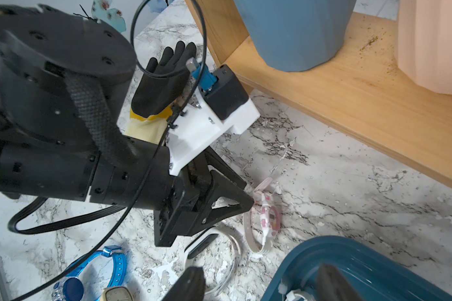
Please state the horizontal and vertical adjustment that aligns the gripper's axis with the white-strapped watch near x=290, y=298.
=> Right: 3.4 cm, then down: 11.4 cm.
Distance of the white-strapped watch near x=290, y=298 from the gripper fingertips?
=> Approx. 13.5 cm.
